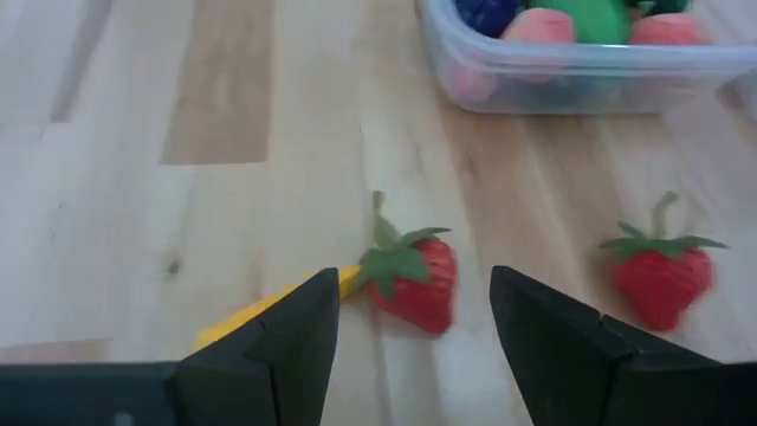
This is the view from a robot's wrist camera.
<question>With image rows numbered from the top starting at zero, is the row number of the small red toy strawberry at pixel <664, 270> smaller than that of the small pink round toy fruit at pixel <668, 28>?</question>
<answer>No</answer>
<question>Which direction, left or right, do you sweep the small red toy strawberry at pixel <664, 270> to get it farther from the gripper, as the camera sees it?</question>
<answer>Right</answer>
<question>If this photo were rotated 180 degrees, which side would the small red toy strawberry at pixel <664, 270> be on, right or left?</question>
<answer>Left</answer>
<question>Would telling the robot to swing its gripper leftward in the camera frame send it away from it or toward it, with respect to the small pink round toy fruit at pixel <668, 28>?</question>
<answer>Away from it</answer>
